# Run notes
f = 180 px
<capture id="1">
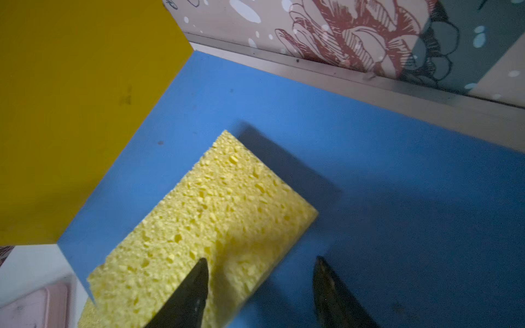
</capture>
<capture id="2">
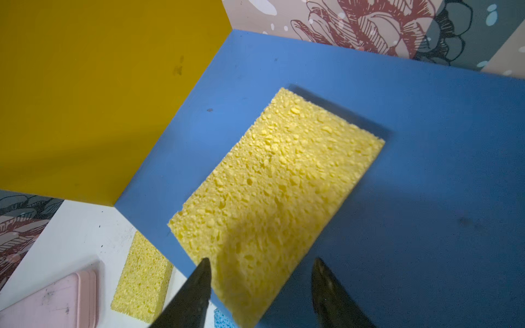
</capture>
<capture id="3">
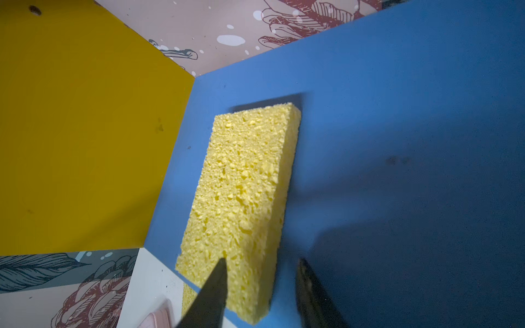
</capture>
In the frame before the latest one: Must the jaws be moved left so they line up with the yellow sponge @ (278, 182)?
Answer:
No.
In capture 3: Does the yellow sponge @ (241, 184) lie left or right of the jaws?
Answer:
Left.
